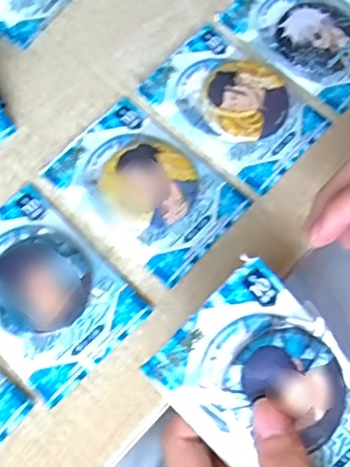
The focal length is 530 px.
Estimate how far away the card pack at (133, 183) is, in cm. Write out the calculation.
Edge pixels: (78, 136), (210, 247)
Real size ≈ 9.9 cm
Size in the image = sqrt((210 - 78)^2 + (247 - 136)^2) = 172 px
Distance from the camera = focal length * real size / size in the image = 530 * 9.9 / 172 = 30.5 cm
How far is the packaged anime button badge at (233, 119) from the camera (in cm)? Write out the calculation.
Edge pixels: (172, 53), (293, 164)
Real size ≈ 10.0 cm
Size in the image = sqrt((293 - 172)^2 + (164 - 53)^2) = 164 px
Distance from the camera = focal length * real size / size in the image = 530 * 10.0 / 164 = 32.3 cm
